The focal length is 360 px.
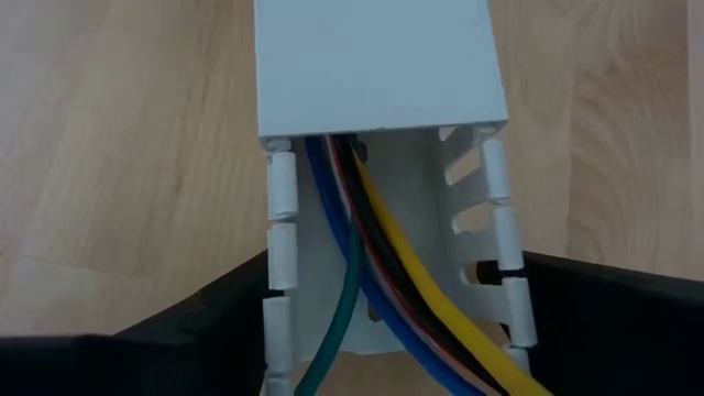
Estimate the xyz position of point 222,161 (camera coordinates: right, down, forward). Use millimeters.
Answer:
(-44, -13, 118)

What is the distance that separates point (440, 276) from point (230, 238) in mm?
66

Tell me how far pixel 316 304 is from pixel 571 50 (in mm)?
132

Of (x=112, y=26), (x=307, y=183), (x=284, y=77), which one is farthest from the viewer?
(x=112, y=26)

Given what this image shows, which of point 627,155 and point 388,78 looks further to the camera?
point 627,155

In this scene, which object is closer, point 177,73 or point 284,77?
point 284,77

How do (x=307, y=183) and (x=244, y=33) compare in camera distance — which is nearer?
(x=307, y=183)

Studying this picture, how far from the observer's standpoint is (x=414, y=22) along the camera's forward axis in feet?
0.248

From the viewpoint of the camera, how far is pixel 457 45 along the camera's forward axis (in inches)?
3.03

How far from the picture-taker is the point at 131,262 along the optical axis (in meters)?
0.110

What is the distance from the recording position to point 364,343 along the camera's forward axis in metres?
0.107

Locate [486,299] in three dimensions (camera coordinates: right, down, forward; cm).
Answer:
(3.3, 2.4, 8.8)

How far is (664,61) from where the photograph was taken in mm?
136

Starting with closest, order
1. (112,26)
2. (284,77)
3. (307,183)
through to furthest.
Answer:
(284,77) < (307,183) < (112,26)

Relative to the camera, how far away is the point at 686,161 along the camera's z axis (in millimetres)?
128

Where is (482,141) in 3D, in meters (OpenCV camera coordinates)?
(0.029, -0.014, 0.081)

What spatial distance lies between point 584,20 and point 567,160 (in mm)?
59

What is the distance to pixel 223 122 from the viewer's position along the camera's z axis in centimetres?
12.1

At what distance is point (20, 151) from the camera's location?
0.374 ft

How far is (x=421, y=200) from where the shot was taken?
110mm

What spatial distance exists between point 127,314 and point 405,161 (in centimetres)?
9.7

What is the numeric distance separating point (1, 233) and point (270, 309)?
0.326ft

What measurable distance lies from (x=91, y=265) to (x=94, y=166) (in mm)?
32
